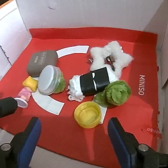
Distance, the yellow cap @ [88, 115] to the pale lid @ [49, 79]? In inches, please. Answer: 2.6 in
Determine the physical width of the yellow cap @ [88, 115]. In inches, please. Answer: 1.2 in
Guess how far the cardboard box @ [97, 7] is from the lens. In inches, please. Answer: 7.8 in
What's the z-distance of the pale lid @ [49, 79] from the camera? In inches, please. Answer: 6.8 in
